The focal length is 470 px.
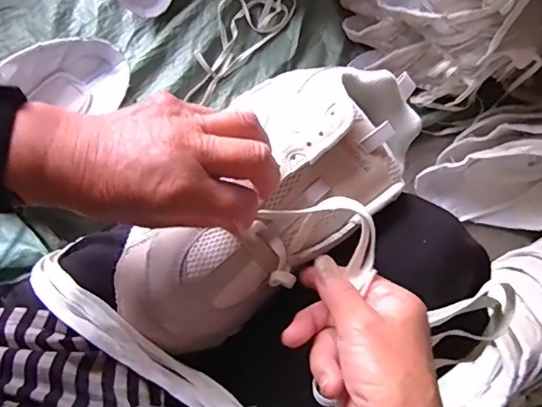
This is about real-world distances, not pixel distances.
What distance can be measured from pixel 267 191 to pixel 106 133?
0.098 metres

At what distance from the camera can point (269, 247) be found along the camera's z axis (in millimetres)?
330

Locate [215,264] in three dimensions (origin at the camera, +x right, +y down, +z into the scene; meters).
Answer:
(-0.038, 0.041, 0.319)

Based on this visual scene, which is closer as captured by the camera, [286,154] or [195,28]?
[286,154]

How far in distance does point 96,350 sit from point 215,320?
87 millimetres

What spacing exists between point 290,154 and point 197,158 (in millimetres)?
84

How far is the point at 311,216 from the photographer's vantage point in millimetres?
330

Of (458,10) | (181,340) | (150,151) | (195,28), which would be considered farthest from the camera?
(195,28)

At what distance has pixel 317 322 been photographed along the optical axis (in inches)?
12.21

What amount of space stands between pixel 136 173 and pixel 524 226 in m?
0.686

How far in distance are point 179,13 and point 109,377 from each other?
667 millimetres

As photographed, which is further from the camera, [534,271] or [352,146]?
[534,271]

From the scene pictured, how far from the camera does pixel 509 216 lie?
2.484 ft

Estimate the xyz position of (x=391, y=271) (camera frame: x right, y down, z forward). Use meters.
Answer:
(0.083, 0.047, 0.328)

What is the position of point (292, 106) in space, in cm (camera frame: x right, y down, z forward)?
(1.5, -6.8, 33.4)

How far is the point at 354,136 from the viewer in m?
0.332

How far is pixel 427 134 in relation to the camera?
2.584 ft

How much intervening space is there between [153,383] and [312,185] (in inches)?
6.98

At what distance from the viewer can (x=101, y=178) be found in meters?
0.254

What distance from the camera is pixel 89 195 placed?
0.259 metres

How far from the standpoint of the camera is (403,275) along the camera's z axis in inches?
12.83

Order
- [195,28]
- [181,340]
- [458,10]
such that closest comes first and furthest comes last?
[181,340] < [458,10] < [195,28]

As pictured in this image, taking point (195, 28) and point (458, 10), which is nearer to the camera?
point (458, 10)
